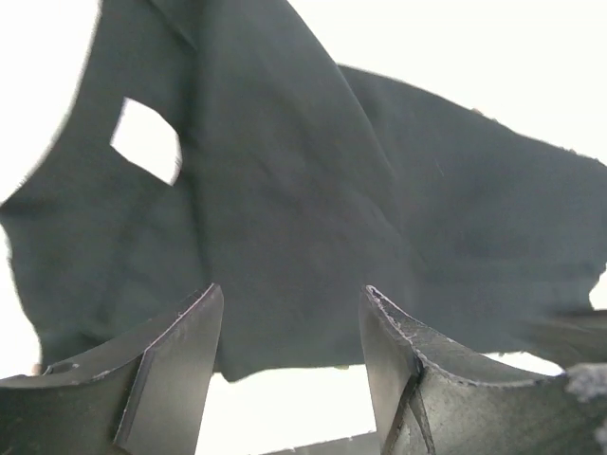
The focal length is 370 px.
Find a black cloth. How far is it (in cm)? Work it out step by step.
Position in the image: (332, 179)
Endpoints: (303, 24), (303, 366)
Span in pixels = 366 - 24 = 342 px
Actual span ≈ 26.3 cm
Distance = focal length · actual span / span in pixels = 370 · 26.3 / 342 = 28.5 cm
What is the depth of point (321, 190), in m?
0.27
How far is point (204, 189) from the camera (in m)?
0.24
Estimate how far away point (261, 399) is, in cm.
31.4
